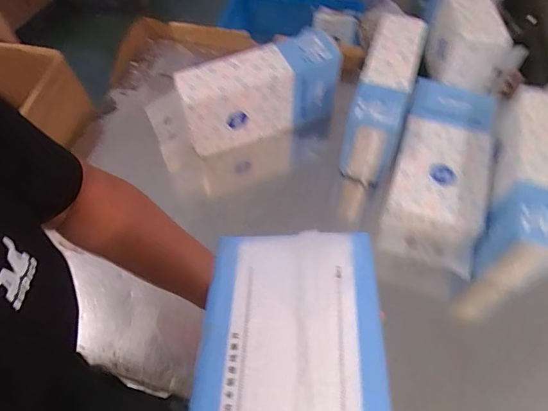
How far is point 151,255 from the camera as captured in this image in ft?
1.410

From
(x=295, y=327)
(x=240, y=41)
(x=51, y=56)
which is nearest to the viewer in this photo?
(x=295, y=327)

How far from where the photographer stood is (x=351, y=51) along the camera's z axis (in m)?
0.913

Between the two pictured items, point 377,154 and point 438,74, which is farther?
point 438,74

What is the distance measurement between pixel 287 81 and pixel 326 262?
0.622 metres

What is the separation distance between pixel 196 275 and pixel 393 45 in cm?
60.7

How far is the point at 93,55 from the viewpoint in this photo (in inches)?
78.64

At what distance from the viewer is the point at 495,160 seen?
739mm

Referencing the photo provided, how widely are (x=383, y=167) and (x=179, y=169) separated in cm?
41.4

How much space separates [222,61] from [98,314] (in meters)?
0.506

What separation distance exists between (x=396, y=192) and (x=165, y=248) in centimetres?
43.3

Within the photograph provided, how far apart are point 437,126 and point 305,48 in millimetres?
297

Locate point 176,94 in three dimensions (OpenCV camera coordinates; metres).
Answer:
(-0.176, -0.199, 0.728)

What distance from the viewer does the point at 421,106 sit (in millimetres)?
824

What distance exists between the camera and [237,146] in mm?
858

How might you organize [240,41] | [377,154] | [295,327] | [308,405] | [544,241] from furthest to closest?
[240,41]
[377,154]
[544,241]
[295,327]
[308,405]

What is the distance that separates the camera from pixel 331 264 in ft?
0.701

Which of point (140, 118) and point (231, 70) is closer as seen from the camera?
point (231, 70)

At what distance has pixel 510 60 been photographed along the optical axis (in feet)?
2.500

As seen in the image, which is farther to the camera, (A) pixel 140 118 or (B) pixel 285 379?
(A) pixel 140 118

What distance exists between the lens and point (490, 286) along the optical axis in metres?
0.708

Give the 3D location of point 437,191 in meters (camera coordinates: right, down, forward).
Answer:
(0.286, -0.025, 0.710)

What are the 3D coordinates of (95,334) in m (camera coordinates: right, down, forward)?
(-0.293, 0.213, 0.668)
